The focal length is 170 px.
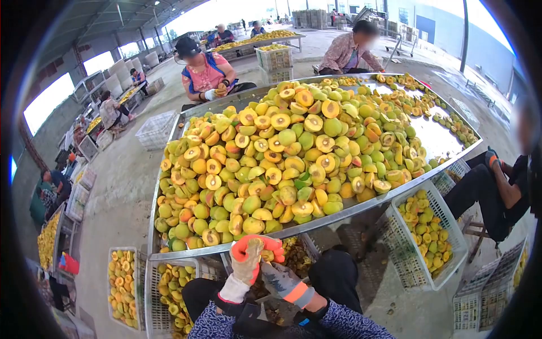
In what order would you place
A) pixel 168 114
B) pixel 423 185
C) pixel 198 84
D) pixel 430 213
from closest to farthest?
pixel 430 213 → pixel 423 185 → pixel 198 84 → pixel 168 114

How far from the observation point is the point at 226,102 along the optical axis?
112.1 centimetres

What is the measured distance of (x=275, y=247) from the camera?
353 mm

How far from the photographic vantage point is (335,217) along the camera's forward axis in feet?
1.677

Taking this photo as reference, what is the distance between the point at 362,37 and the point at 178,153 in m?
1.699

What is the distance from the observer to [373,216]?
0.910m

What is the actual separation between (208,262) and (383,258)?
98.1 cm

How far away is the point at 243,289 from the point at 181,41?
1.429 meters

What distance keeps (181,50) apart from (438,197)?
1.875m

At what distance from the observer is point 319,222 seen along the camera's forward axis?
1.656 ft

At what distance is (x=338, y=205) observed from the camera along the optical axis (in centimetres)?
52.8

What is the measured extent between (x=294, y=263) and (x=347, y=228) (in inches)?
14.76

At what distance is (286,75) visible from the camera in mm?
1870

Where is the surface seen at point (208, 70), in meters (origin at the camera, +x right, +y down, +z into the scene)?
(-0.567, -0.853, 1.157)

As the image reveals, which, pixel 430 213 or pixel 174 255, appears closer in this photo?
pixel 174 255

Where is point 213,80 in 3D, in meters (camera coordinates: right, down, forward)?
(-0.521, -0.774, 1.208)

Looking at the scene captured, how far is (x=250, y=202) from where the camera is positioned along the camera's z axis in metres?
0.550

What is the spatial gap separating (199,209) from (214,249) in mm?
171

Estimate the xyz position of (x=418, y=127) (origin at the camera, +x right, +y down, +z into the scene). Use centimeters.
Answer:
(89.2, -29.9, 79.7)

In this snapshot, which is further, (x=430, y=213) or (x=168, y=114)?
(x=168, y=114)

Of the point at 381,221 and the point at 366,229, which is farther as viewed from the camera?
the point at 366,229

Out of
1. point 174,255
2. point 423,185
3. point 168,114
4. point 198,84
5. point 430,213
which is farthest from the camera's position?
point 168,114

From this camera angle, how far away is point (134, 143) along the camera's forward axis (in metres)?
1.752
